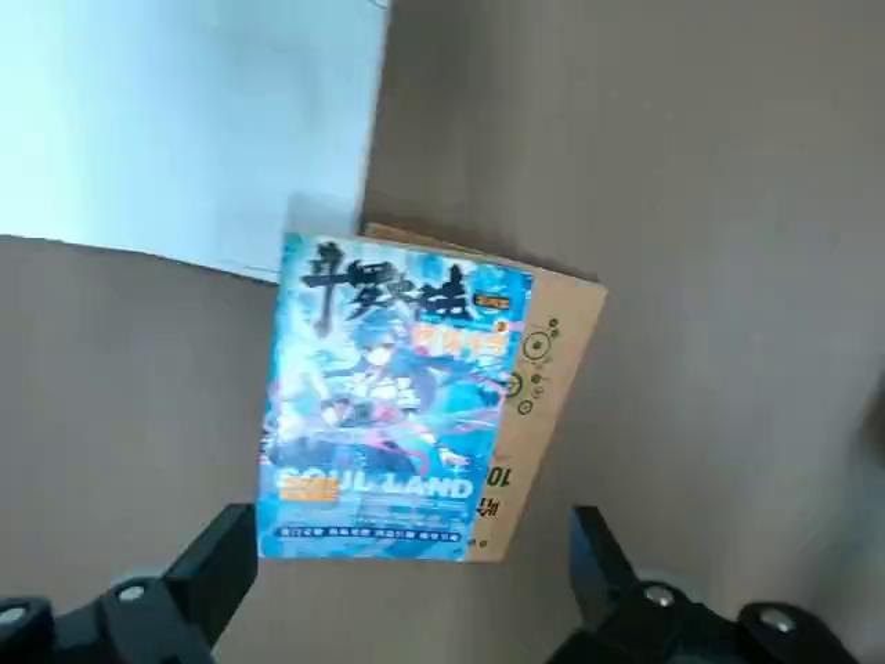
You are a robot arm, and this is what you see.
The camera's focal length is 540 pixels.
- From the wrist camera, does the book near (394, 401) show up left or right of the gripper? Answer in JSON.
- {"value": "left"}
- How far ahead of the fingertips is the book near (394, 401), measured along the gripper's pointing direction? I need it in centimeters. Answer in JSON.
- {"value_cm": 17.2}
